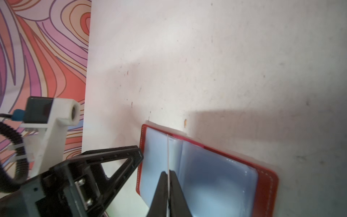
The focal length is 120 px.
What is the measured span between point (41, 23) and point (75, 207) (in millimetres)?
565

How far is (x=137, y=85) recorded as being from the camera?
8.59 inches

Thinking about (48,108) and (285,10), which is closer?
(285,10)

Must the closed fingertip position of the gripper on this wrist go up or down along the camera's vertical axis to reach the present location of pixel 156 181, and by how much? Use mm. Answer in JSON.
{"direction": "down", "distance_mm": 42}

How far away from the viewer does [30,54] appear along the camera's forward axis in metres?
0.392

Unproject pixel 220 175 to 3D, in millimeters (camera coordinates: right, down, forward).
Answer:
(49, 57, 110)

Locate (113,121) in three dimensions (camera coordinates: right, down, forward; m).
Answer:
(-0.120, 0.029, 0.277)

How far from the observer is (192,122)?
0.456ft

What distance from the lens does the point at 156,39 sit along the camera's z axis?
190 millimetres

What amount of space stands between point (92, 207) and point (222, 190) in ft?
0.418

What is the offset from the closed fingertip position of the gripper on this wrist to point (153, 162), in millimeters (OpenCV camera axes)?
(-18, 22, 76)

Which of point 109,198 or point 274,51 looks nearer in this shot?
point 274,51

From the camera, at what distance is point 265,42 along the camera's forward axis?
0.098 m

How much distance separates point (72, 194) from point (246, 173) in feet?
0.515

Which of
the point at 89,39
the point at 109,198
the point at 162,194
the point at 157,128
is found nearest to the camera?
the point at 162,194

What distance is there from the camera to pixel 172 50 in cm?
16.6

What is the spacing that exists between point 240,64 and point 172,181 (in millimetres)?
107

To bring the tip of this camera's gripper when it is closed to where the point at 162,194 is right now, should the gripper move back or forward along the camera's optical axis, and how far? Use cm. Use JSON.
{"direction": "back", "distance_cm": 2.5}

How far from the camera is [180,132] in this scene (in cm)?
15.0

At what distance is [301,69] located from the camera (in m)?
0.084

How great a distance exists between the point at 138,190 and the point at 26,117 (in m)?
0.169

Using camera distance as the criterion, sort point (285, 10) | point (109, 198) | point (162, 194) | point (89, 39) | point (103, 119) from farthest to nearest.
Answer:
point (89, 39) > point (103, 119) > point (109, 198) > point (285, 10) > point (162, 194)

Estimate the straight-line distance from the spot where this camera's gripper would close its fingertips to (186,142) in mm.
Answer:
52

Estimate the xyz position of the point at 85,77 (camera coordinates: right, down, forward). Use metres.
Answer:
(-0.331, -0.118, 0.500)

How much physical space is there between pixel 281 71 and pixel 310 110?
0.030 metres

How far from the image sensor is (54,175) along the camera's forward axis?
12.5cm

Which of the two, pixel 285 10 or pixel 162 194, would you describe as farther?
pixel 285 10
